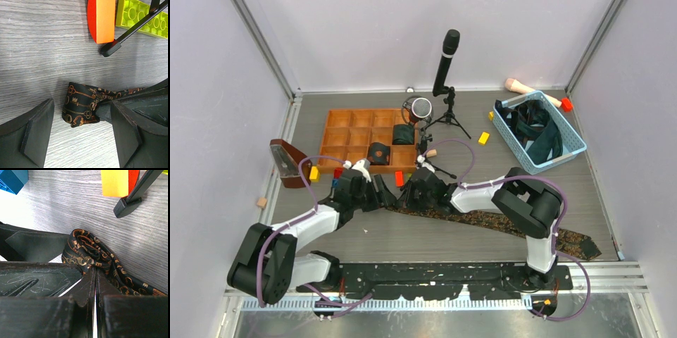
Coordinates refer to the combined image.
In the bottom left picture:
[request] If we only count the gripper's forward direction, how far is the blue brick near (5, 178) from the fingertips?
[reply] 0.116 meters.
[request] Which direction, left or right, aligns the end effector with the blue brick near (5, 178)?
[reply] Left.
